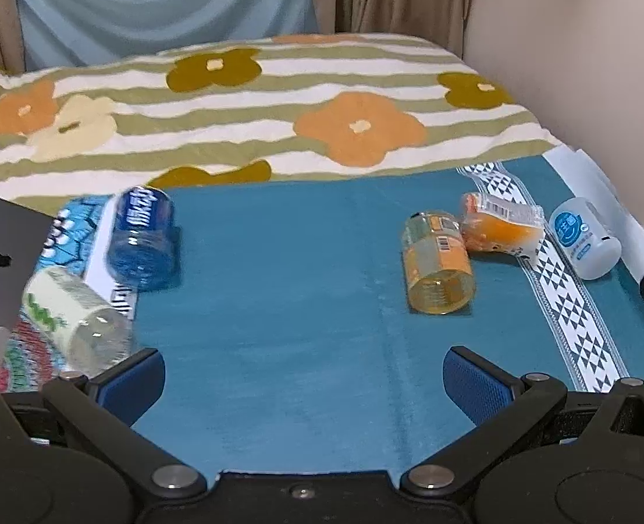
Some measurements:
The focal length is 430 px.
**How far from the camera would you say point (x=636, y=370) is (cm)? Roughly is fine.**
34 centimeters

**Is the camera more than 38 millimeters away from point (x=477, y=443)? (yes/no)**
Yes

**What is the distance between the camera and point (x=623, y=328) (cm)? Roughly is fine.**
37 centimeters

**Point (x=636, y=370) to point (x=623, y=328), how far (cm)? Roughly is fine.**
5 centimeters

